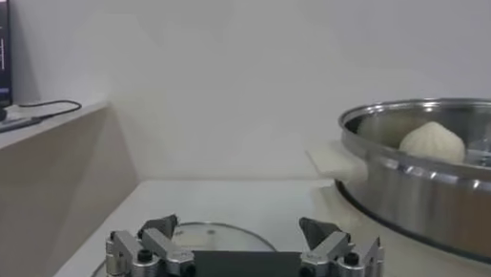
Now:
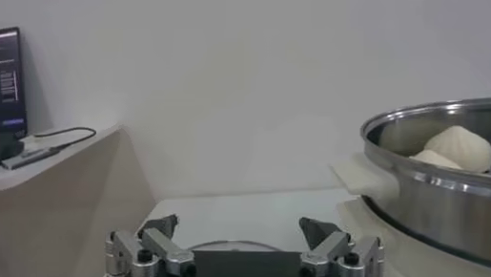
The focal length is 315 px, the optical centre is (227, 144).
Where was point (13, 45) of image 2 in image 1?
[2, 12]
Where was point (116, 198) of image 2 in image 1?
[99, 175]
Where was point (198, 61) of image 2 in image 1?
[190, 43]
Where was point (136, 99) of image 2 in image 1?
[125, 77]
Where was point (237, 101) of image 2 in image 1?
[226, 87]
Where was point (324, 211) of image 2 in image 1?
[303, 200]
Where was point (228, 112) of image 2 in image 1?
[216, 97]
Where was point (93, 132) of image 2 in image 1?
[79, 106]
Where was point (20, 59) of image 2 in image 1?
[8, 27]
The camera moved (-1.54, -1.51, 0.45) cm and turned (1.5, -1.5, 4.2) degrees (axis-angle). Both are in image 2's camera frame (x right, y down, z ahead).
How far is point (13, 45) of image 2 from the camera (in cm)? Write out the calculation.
Match in image 1: (2, 12)
Lens distortion: small
Corrected for the turn = (2, 12) rotated by (-1.5, 1.5, -4.2) degrees = (8, 40)
Disparity in x = 8 - 13 = -5 px, too small to triangulate
Estimated depth ≈ 74.4 cm
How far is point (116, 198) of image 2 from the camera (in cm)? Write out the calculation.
Match in image 1: (99, 175)
Lens distortion: small
Corrected for the turn = (99, 175) rotated by (-1.5, 1.5, -4.2) degrees = (111, 192)
Disparity in y = 192 - 198 = -6 px, too small to triangulate
Estimated depth ≈ 82.2 cm
